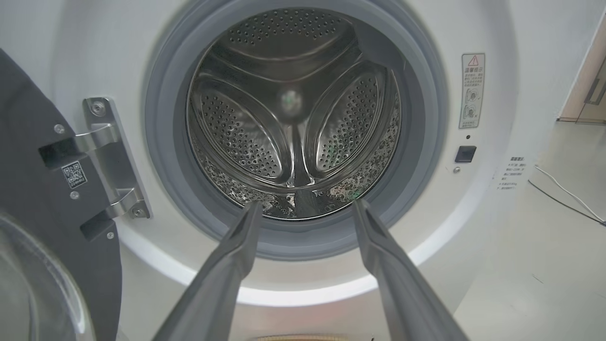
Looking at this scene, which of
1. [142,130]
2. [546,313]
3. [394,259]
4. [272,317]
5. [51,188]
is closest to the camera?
[394,259]

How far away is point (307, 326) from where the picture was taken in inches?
14.29

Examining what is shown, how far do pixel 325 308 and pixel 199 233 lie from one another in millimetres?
214

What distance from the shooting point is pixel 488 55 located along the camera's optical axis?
0.218 m

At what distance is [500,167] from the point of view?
261mm

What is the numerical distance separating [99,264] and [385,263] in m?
0.252

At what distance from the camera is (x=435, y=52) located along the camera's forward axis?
8.51 inches

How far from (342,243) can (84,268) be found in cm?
26.6

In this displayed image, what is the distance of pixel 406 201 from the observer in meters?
0.289

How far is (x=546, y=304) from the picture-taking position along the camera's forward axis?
574 millimetres

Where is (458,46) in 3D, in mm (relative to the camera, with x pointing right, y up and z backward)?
(146, 114, -214)

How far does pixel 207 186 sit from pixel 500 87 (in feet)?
1.145

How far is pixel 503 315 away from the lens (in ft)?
1.806

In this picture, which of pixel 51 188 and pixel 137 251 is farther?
pixel 137 251

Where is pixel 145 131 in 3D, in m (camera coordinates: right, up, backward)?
(-0.155, 0.035, -0.227)

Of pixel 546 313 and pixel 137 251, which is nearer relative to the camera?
pixel 137 251

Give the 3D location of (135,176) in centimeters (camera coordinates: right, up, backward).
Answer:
(-17.6, -1.0, -24.3)

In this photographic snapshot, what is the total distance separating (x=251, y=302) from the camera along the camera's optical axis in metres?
0.329

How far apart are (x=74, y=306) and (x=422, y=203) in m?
0.359

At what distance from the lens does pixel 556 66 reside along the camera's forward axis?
214 mm

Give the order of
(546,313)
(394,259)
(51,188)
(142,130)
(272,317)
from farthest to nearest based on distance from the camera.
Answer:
(546,313) > (272,317) > (142,130) > (51,188) > (394,259)

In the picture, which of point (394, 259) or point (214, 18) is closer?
point (394, 259)

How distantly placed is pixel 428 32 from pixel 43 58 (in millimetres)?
331
